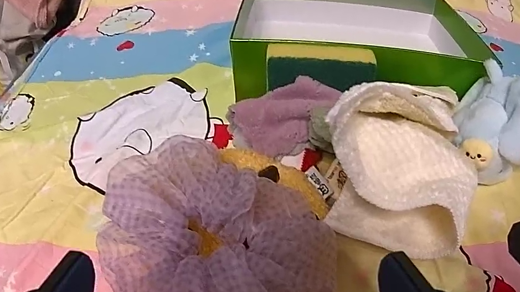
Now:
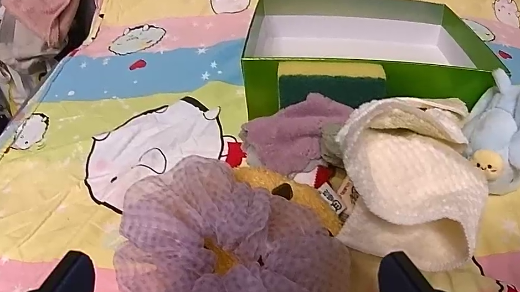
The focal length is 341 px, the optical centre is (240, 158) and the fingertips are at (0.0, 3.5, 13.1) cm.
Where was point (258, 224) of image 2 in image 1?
[244, 205]
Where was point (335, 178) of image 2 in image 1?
[323, 163]
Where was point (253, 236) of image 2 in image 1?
[238, 218]
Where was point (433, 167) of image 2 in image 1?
[423, 153]
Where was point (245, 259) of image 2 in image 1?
[230, 241]
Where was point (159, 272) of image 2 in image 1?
[142, 253]
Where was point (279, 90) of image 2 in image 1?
[268, 72]
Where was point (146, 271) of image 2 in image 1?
[129, 252]
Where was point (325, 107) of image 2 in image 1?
[314, 90]
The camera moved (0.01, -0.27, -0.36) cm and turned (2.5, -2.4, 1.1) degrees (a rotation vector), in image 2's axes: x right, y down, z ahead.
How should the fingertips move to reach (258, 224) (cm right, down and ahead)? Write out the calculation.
In image 1: (244, 205)
Lens distortion: small
Corrected for the turn = (244, 205) rotated by (-2.5, 2.4, -1.1) degrees = (259, 220)
Disparity in y = 220 - 224 = -4 px, too small to triangulate
Depth ≈ 17.5 cm
Right of the camera = (x - centre x) · depth / focal length = (258 - 240) · 17.5 / 341 = 0.9 cm
Down from the camera = (y - centre y) · depth / focal length = (224 - 158) · 17.5 / 341 = 3.4 cm
From the fingertips = (right, down, depth) - fingertips = (0.9, 3.4, 17.5) - (0.0, 3.5, 13.1) = (0.9, -0.1, 4.4) cm
Between the fingers? no
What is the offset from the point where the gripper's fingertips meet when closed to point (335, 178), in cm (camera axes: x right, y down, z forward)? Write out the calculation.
In image 1: (323, 163)
Lens distortion: small
Corrected for the turn = (323, 163) rotated by (-2.5, 2.4, -1.1) degrees = (339, 176)
Disparity in x = 339 - 335 = 4 px, too small to triangulate
Depth ≈ 25.7 cm
Right of the camera ≈ 7.4 cm
Down from the camera ≈ 1.6 cm
From the fingertips = (right, down, depth) - fingertips = (7.4, 1.6, 25.7) - (0.0, 3.5, 13.1) = (7.4, -1.9, 12.6) cm
Between the fingers? no
